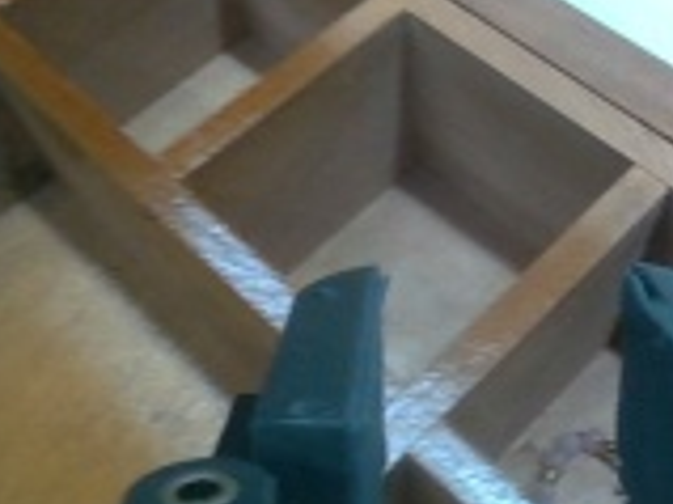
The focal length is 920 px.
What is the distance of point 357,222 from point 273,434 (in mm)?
140

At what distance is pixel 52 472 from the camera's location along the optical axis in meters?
0.191

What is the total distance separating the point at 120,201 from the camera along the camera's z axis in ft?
0.587

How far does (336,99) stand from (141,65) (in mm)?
69

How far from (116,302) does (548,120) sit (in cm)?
10.5

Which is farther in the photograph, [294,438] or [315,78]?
[315,78]

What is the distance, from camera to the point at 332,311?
0.310ft

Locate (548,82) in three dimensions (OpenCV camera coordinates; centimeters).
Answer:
(3.8, -3.0, 16.3)

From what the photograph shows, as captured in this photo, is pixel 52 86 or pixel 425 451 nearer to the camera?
pixel 425 451

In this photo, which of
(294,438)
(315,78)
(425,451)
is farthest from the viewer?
(315,78)

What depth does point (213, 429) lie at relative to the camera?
0.191 m

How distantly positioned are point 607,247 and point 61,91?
4.11 inches

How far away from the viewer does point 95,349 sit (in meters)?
0.205

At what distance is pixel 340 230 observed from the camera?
0.690 ft

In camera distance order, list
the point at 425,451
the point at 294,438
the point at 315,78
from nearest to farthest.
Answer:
1. the point at 294,438
2. the point at 425,451
3. the point at 315,78

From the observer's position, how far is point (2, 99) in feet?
0.678

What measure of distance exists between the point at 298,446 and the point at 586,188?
4.30 inches

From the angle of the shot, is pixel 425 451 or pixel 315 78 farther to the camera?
pixel 315 78

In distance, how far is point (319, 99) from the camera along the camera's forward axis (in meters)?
0.178

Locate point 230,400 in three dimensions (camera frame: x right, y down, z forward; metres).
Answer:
(-0.022, 0.031, 0.194)

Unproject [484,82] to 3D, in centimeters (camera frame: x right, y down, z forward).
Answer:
(2.8, -3.2, 17.2)

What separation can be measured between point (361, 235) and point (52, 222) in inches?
2.91

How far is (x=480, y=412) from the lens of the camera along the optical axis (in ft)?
0.482
